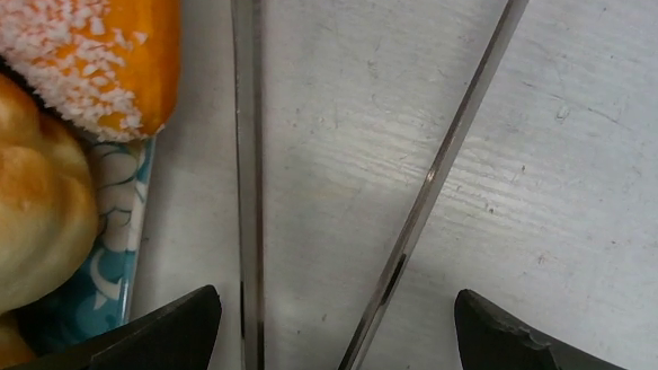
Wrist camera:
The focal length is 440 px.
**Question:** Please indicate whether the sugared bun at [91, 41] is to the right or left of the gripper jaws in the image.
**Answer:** Left.

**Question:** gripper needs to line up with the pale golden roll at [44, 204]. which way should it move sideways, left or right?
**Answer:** Left.

